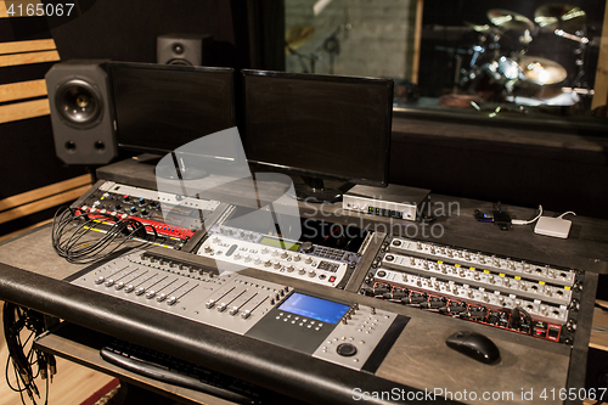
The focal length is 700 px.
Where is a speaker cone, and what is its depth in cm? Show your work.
Location: (78, 102)
Opposite edges: (62, 84), (94, 122)
Apparent span = √((94 - 62)² + (122 - 84)²) = 50 px
True span ≈ 17.1 cm
Depth = focal length · true span / apparent span = 700 · 17.1 / 50 = 239.4 cm
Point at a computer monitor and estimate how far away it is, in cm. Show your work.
Location: (319, 128)
Opposite edges: (245, 108), (389, 146)
Apparent span = √((389 - 245)² + (146 - 108)²) = 149 px
True span ≈ 42.9 cm
Depth = focal length · true span / apparent span = 700 · 42.9 / 149 = 201.5 cm
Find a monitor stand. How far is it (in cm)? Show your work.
Location: (180, 170)
Opposite edges: (156, 168), (208, 173)
Apparent span = √((208 - 156)² + (173 - 168)²) = 52 px
True span ≈ 17.2 cm
Depth = focal length · true span / apparent span = 700 · 17.2 / 52 = 231.5 cm
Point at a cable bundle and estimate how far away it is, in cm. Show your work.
Location: (91, 246)
Opposite edges: (52, 237), (156, 231)
Apparent span = √((156 - 52)² + (237 - 231)²) = 104 px
True span ≈ 30.8 cm
Depth = focal length · true span / apparent span = 700 · 30.8 / 104 = 207.3 cm
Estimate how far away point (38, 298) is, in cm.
184.5
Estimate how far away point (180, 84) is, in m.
2.188
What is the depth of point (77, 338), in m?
2.030
